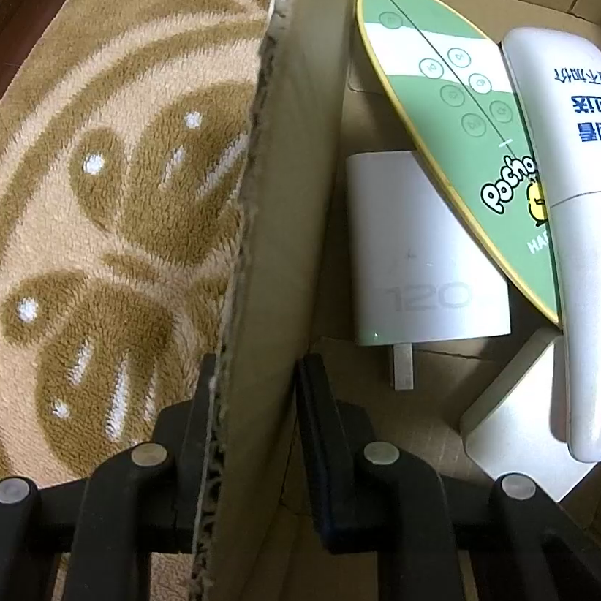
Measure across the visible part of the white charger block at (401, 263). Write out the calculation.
True size: about 4.1 cm
Endpoints: (353, 299), (459, 222)
Apparent size = sqrt((459 - 353)^2 + (299 - 222)^2) = 131 px
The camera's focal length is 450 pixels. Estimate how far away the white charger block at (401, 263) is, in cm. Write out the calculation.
Depth = focal length * true size / apparent size = 450 * 4.1 / 131 = 14.1 cm
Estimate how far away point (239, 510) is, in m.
0.08
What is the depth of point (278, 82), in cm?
6.6
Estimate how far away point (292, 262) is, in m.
0.10
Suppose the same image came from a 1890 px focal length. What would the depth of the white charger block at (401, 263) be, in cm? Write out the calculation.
Depth = focal length * true size / apparent size = 1890 * 4.1 / 131 = 59.2 cm
